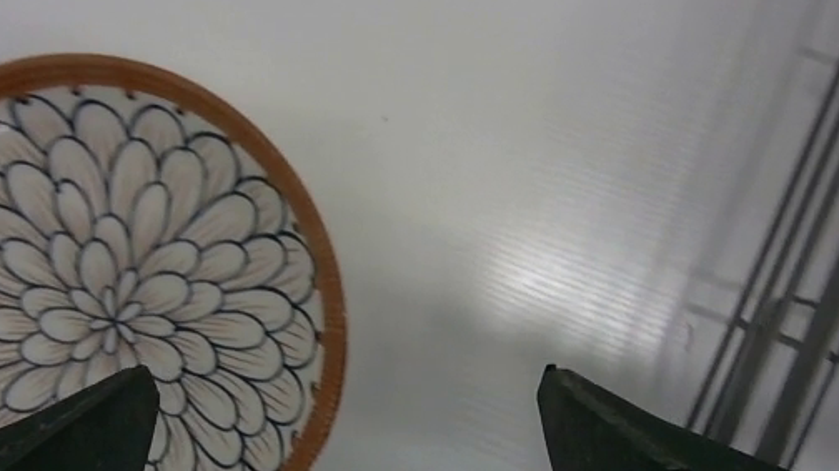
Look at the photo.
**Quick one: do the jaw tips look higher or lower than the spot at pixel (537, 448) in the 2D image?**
Higher

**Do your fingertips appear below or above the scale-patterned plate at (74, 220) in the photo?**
Below

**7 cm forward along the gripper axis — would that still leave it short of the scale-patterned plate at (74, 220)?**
Yes

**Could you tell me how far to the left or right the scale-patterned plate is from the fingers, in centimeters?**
Left: 11.7 cm

